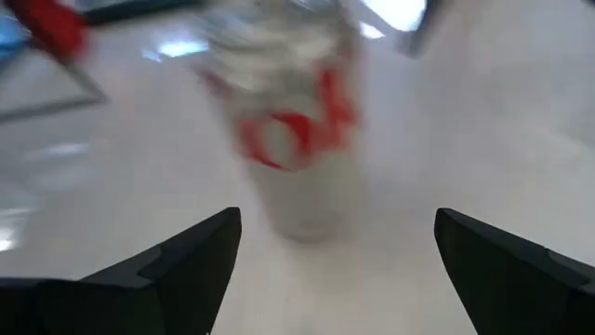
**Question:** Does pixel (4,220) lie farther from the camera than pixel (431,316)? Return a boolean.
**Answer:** true

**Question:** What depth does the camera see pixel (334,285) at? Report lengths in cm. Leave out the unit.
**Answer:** 16.3

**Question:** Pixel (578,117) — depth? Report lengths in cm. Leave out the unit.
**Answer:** 20.5

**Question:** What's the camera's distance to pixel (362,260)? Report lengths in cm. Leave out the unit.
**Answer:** 16.9

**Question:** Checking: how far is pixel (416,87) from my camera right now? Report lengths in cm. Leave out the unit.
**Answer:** 25.5

